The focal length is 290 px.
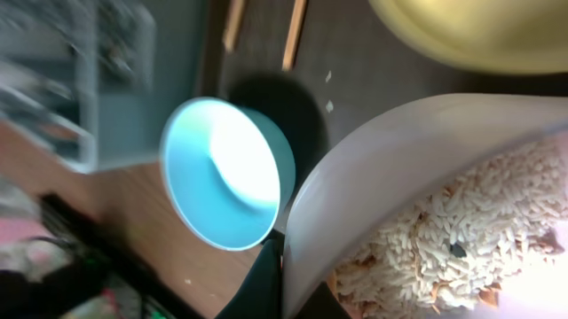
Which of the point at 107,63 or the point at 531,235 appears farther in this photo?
the point at 107,63

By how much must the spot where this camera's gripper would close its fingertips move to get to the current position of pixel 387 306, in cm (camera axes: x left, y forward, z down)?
(-4.5, 2.6, 2.8)

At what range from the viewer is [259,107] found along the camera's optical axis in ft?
0.804

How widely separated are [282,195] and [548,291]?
13.9cm

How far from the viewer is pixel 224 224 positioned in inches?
10.02

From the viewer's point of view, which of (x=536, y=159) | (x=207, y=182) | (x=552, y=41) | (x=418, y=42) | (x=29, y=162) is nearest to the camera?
(x=536, y=159)

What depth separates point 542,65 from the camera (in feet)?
0.468

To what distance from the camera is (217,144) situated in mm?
273

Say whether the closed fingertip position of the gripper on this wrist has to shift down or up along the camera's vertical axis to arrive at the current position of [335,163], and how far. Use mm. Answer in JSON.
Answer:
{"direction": "up", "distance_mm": 33}

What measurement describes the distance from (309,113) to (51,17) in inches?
13.55

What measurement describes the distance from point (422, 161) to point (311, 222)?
3.2cm

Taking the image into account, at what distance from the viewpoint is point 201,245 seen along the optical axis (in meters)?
0.328

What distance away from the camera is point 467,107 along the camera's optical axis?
0.074m

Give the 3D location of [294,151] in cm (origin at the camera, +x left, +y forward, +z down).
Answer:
(-1.0, 23.7, -0.5)

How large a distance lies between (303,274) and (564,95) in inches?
6.89

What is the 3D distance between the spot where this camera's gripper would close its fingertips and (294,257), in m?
0.022

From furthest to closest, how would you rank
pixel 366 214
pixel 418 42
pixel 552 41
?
pixel 418 42
pixel 552 41
pixel 366 214

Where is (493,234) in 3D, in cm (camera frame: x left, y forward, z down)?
(-8.3, 11.2, 3.0)

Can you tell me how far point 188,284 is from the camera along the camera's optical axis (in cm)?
35.5

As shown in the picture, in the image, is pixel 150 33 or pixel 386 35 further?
pixel 150 33

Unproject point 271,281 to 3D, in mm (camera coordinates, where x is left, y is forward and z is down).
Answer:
(2, 66, 28)

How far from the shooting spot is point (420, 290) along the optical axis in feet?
0.390

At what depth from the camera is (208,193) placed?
27.3 cm

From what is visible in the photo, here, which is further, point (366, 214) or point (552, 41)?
point (552, 41)

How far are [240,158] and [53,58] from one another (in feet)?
0.859

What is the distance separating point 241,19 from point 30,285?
41.4cm

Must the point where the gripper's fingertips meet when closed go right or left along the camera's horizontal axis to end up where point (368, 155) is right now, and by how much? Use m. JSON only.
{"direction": "right", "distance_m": 0.025}
